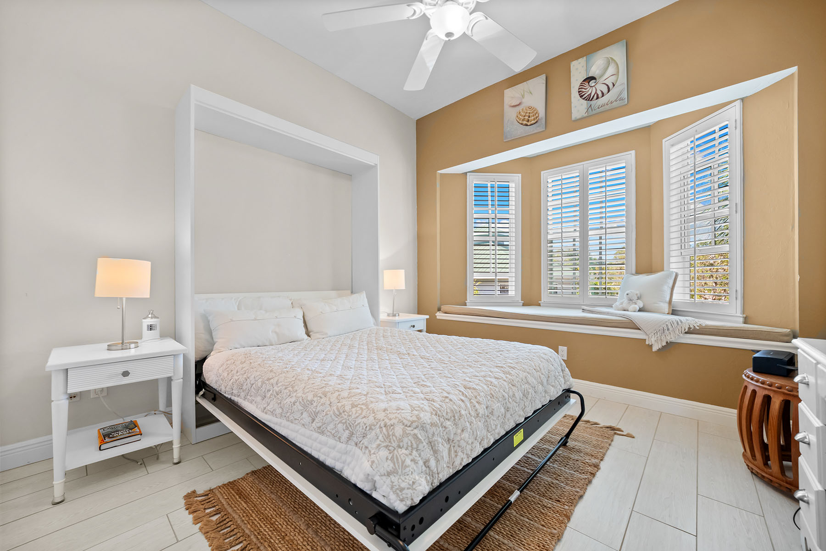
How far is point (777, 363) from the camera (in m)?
1.58
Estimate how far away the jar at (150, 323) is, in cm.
193.0
